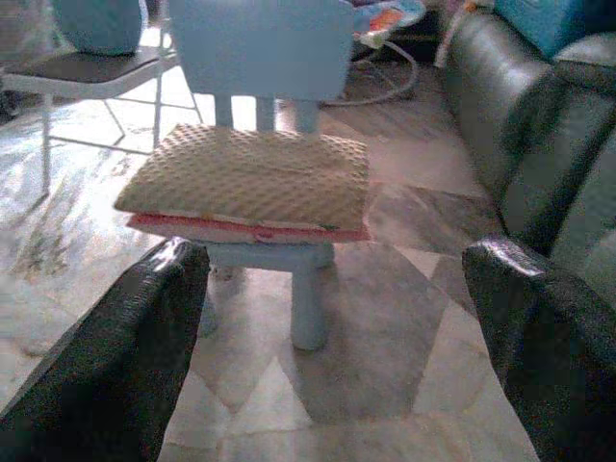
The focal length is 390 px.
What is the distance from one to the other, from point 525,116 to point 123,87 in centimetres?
102.1

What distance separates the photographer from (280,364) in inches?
33.81

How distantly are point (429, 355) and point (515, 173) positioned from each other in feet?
1.826

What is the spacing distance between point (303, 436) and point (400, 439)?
18.7cm

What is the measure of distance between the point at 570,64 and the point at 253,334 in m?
0.905

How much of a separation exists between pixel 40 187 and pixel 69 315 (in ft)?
2.056

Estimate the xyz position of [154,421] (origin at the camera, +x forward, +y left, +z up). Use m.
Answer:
(0.071, 0.028, -0.035)

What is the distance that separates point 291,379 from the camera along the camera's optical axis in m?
0.835

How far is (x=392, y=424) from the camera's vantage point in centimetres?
77.1

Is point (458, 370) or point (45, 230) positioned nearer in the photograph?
point (458, 370)

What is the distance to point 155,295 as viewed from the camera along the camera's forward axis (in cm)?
7.1

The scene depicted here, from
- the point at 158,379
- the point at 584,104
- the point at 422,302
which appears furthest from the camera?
the point at 422,302

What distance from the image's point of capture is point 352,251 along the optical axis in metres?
1.108

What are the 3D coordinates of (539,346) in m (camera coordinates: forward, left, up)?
(0.072, -0.043, -0.022)

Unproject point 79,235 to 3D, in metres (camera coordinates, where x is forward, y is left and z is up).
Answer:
(1.159, 0.683, -0.023)

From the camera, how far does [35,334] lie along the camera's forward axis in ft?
2.970

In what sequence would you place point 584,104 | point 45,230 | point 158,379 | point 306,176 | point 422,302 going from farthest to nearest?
point 45,230, point 422,302, point 584,104, point 306,176, point 158,379

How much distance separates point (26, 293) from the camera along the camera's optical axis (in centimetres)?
99.5

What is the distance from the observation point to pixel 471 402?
0.804 m

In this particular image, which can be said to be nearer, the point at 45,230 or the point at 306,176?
the point at 306,176

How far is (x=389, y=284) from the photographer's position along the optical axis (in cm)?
102.1

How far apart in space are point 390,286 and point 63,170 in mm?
1219
